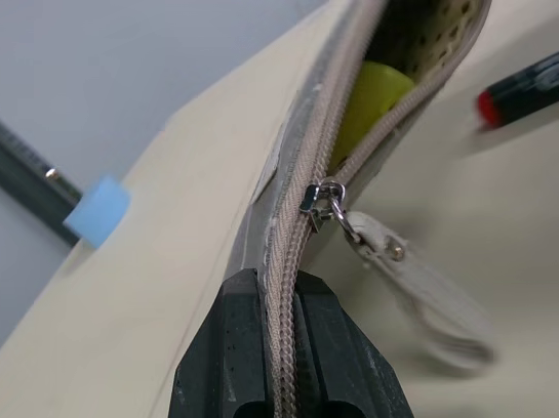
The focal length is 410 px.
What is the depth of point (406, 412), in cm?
6.1
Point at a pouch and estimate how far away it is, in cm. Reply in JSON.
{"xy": [287, 235], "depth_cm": 8.0}
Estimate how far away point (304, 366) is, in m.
0.066
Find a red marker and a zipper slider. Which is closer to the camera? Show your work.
Red marker: pixel (518, 90), depth: about 18.9 cm
Zipper slider: pixel (320, 198), depth: about 8.3 cm
Compare the depths: 8.3 < 18.9
Closer to the camera: zipper slider
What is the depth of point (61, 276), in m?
0.608
